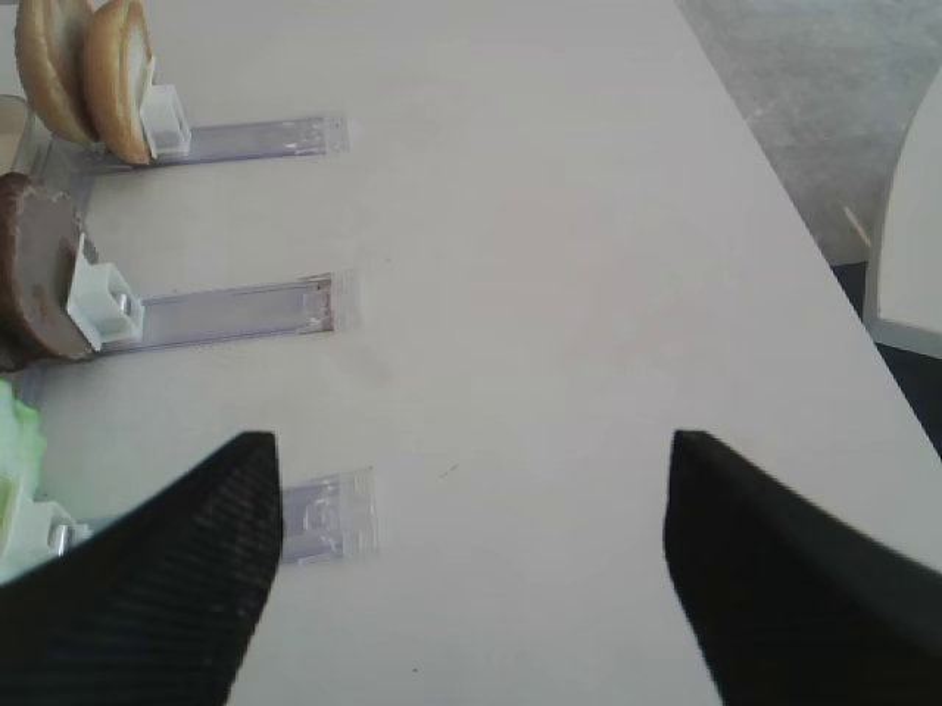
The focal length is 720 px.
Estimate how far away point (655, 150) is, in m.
0.419
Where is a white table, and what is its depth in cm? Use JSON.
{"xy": [561, 222], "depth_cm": 38.3}
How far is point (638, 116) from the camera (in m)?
0.437
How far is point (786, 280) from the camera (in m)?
0.367
